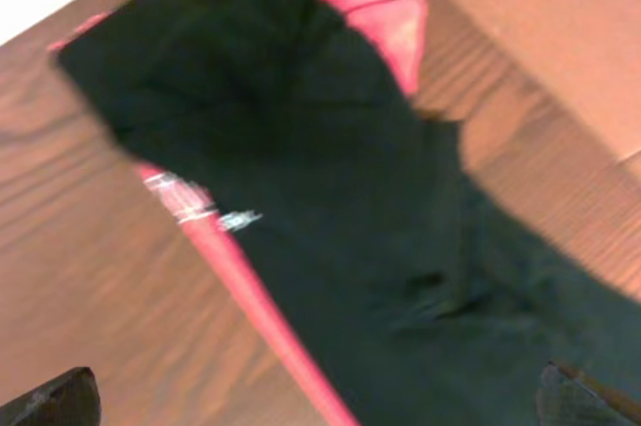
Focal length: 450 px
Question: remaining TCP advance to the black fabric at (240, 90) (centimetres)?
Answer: 29.0 cm

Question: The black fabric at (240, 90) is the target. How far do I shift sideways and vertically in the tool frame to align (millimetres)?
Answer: 59 mm to the left / 33 mm up

